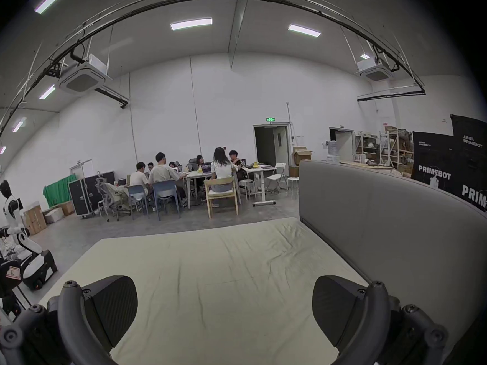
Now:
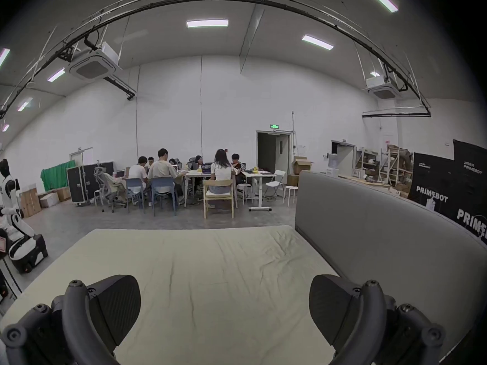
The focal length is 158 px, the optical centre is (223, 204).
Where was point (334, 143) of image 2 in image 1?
[332, 130]
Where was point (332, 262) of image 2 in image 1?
[340, 250]
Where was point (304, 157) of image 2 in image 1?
[303, 146]
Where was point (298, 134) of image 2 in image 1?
[295, 124]
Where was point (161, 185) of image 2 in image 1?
[163, 189]
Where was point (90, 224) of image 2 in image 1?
[97, 235]
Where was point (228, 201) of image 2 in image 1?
[232, 199]
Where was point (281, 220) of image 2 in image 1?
[285, 212]
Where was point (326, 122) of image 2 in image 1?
[322, 109]
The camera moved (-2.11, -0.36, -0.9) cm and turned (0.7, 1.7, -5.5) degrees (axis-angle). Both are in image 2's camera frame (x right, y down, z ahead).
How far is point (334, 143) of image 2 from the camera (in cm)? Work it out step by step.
In image 1: (332, 130)
Lens distortion: too large to triangulate
Estimated depth: about 610.1 cm
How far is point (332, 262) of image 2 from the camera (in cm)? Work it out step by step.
In image 1: (340, 250)
Lens distortion: too large to triangulate
Estimated depth: about 75.8 cm
